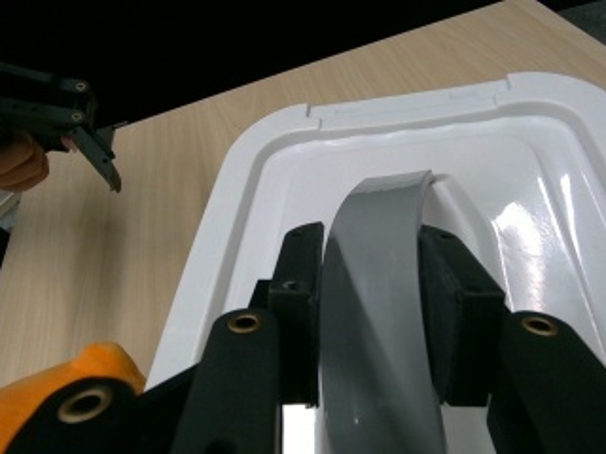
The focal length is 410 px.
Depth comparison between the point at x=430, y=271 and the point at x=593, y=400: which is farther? the point at x=430, y=271
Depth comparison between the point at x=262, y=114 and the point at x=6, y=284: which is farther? the point at x=262, y=114
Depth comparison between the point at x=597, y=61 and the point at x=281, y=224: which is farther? the point at x=597, y=61
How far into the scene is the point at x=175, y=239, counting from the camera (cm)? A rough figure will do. 36 cm
